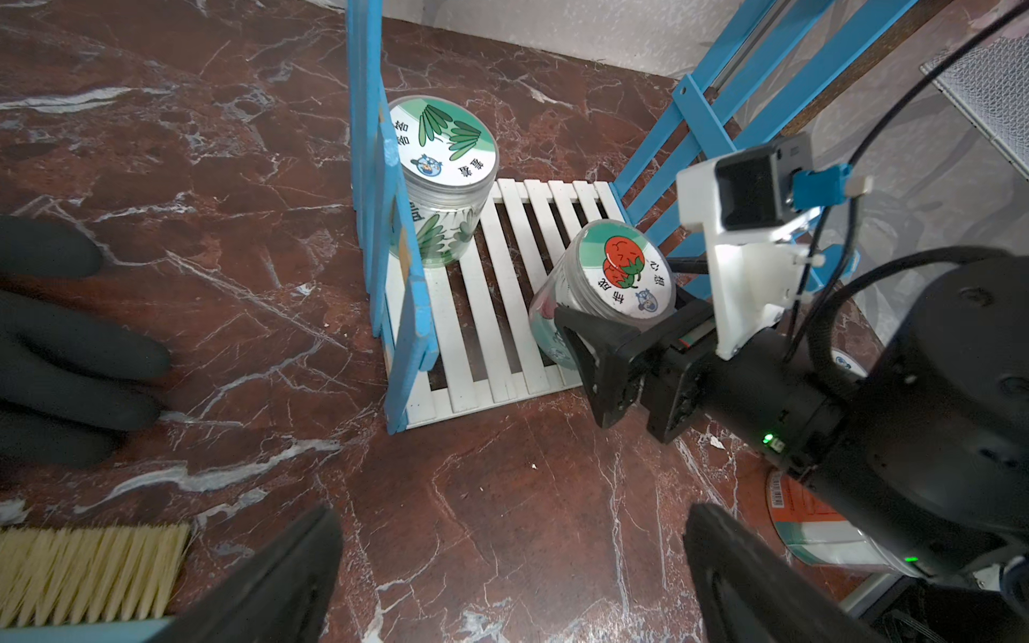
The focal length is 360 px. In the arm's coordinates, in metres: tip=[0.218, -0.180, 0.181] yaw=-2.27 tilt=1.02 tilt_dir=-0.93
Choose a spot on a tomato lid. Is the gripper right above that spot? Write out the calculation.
Tomato lid: at (612, 279)
Spot straight below the gripper: (421, 530)
Offset right in the image ~ 0.096 m
Offset up in the image ~ 0.139 m
Image right, in the arm's axes = (cos(yaw), sin(yaw)) = (cos(-2.27), sin(-2.27)) = (-0.644, -0.765)
Image up, in the arm's axes = (-sin(yaw), cos(yaw)) = (0.765, -0.644)
Move = offset right * image right + offset up * image up = 0.096 * (-0.644, -0.765) + 0.139 * (0.765, -0.644) = (0.045, -0.163) m
New position = tip + move = (0.218, -0.180) + (0.045, -0.163) = (0.263, -0.343) m
Distance to move = sqrt(0.045**2 + (-0.163)**2) = 0.169 m
Lined up (within 0.02 m)? 0.169 >= 0.02, so no
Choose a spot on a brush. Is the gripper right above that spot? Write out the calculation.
Brush: at (83, 574)
Spot straight below the gripper: (421, 530)
Offset right in the image ~ -0.162 m
Offset up in the image ~ -0.019 m
Image right, in the arm's axes = (cos(yaw), sin(yaw)) = (cos(-2.27), sin(-2.27)) = (-0.644, -0.765)
Image up, in the arm's axes = (-sin(yaw), cos(yaw)) = (0.765, -0.644)
Move = offset right * image right + offset up * image up = -0.162 * (-0.644, -0.765) + (-0.019) * (0.765, -0.644) = (0.090, 0.136) m
New position = tip + move = (0.218, -0.180) + (0.090, 0.136) = (0.308, -0.044) m
Distance to move = sqrt(0.090**2 + 0.136**2) = 0.163 m
Lined up (within 0.02 m)? 0.163 >= 0.02, so no
